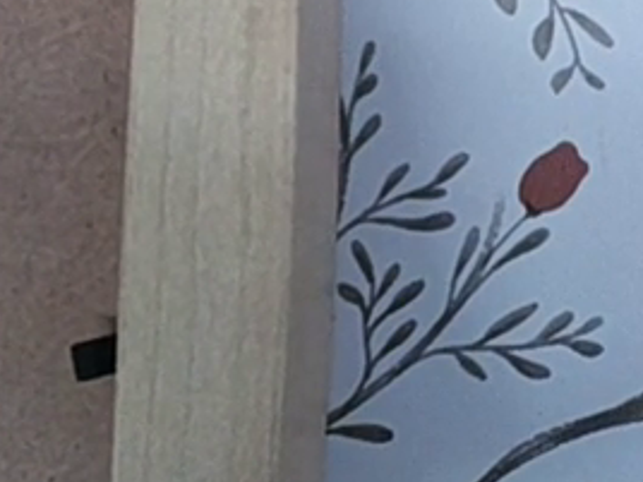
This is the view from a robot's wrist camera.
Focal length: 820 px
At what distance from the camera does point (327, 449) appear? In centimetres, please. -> 10.2
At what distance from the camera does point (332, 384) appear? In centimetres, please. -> 10.2
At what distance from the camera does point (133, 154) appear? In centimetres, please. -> 8.4
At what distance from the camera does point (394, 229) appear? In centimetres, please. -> 10.2
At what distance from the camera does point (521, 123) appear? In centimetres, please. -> 10.1
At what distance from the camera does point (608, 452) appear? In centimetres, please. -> 9.5
